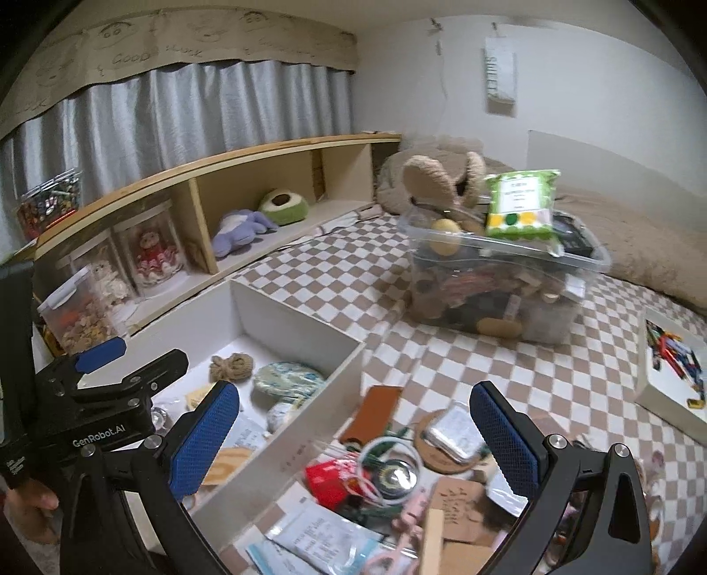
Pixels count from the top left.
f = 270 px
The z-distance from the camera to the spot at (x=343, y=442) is 30.8 centimetres.
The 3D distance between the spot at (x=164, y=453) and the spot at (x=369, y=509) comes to 25.2 centimetres.
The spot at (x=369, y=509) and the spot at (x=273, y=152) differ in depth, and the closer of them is the spot at (x=369, y=509).
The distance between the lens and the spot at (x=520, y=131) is 80.5 centimetres.
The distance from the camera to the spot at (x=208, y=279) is 60.1 centimetres.
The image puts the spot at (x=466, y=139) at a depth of 93.0 centimetres.
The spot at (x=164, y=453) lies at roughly 5.7 centimetres from the camera.
